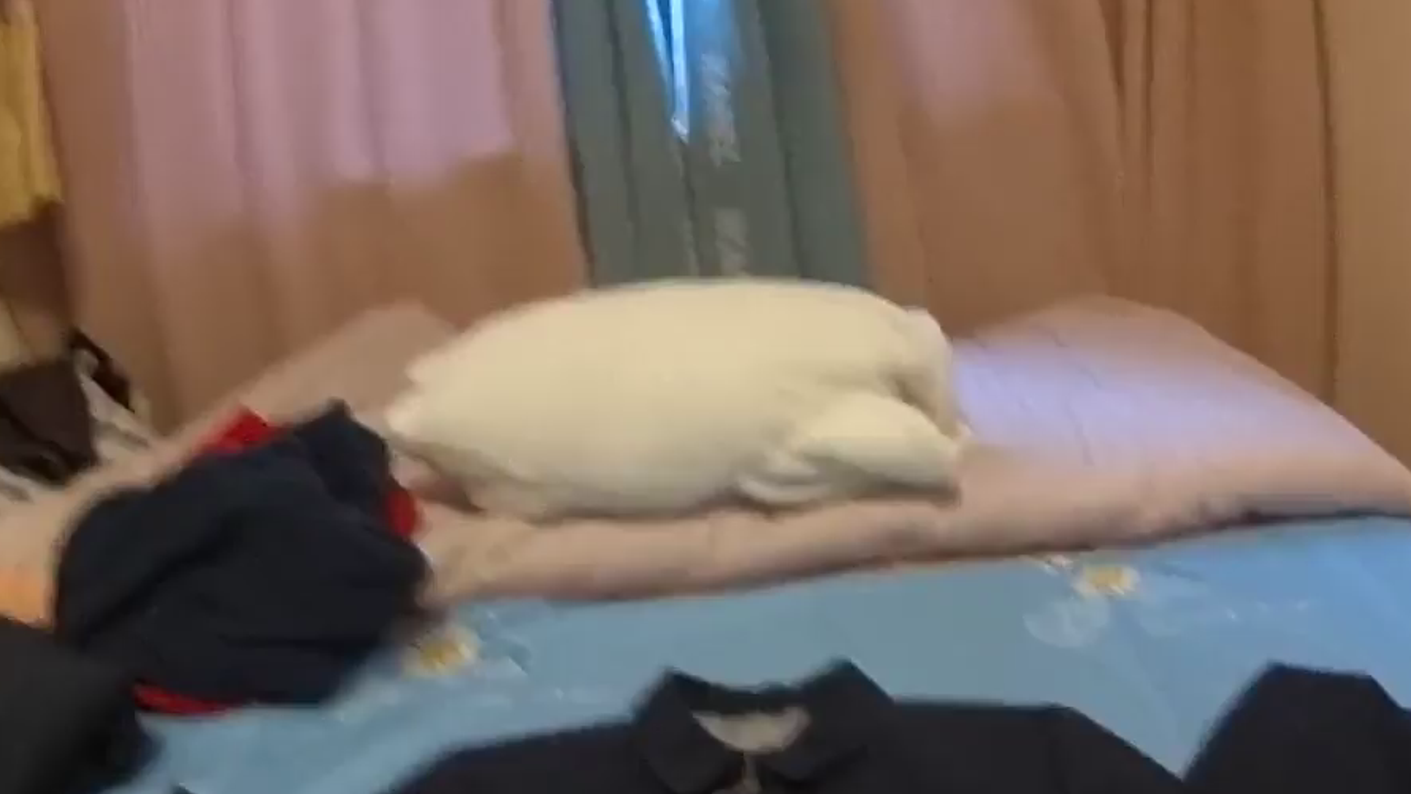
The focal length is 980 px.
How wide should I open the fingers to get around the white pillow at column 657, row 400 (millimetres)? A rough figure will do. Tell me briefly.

211 millimetres, roughly.

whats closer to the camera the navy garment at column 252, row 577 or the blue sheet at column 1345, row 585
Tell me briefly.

The blue sheet is the nearer one.

